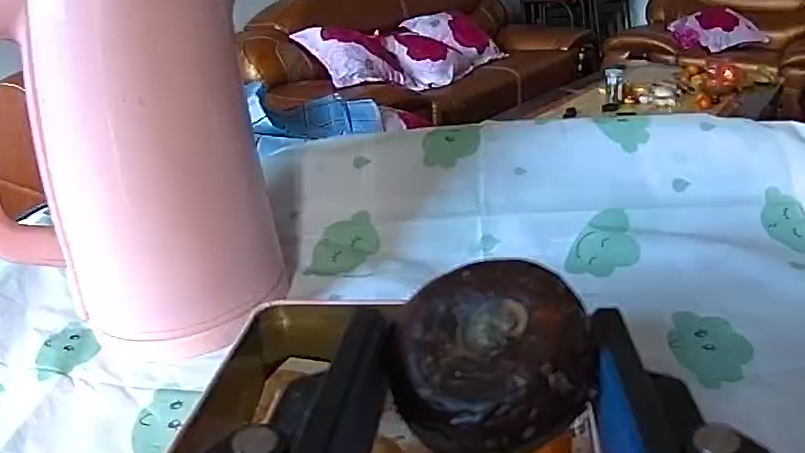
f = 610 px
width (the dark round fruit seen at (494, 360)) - 37 mm.
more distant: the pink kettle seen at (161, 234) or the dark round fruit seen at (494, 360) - The pink kettle.
